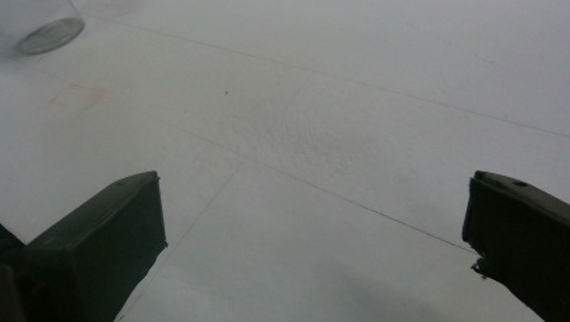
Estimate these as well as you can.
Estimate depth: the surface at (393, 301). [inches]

5.4 inches

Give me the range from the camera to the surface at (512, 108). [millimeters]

198 millimeters

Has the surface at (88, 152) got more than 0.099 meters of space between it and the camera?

yes

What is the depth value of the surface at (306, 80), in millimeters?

235 millimeters

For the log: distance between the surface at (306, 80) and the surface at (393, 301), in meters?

0.163 meters

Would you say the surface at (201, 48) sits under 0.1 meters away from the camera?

no

